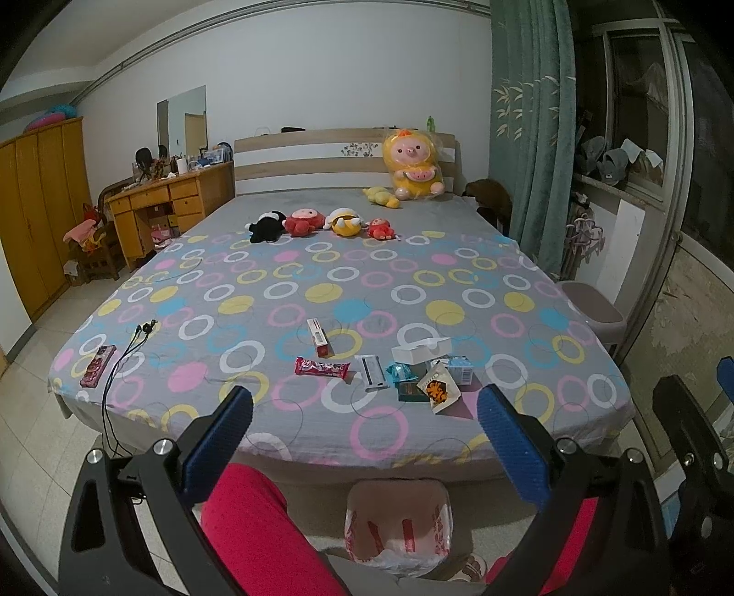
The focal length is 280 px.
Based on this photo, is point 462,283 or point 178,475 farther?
point 462,283

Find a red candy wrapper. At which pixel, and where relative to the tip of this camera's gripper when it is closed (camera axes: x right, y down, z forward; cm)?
(322,366), offset (-8.4, 8.3, 41.7)

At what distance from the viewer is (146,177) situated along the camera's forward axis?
1.812 meters

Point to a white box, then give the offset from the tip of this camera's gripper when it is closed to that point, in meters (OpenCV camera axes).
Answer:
[421, 349], offset (0.107, 0.043, 0.386)

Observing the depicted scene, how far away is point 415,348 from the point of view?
514 millimetres

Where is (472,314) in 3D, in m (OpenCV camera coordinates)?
(0.296, 0.017, 0.732)

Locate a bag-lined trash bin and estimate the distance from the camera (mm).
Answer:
[397, 523], 624 mm

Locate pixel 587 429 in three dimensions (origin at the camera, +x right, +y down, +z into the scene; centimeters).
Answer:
(48.0, 26.1, 42.0)

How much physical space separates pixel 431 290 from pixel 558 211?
86.4cm

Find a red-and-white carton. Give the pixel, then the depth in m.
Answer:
(317, 337), 0.611 m

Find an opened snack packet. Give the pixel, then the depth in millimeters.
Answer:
(437,390), 473 millimeters

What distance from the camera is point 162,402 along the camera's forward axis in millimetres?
461

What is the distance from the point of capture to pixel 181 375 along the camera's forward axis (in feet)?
1.732

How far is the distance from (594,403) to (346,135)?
212.9cm

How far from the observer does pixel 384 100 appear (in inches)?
66.96

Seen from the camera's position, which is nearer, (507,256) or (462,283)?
(462,283)

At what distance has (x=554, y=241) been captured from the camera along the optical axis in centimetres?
113.0

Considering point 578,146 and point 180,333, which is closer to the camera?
point 180,333

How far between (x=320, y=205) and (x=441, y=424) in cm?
151.6

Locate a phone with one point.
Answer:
(97, 365)

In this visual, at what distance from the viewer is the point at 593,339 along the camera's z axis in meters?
0.609

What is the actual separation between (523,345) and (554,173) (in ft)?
3.209

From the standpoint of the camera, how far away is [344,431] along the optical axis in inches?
17.68
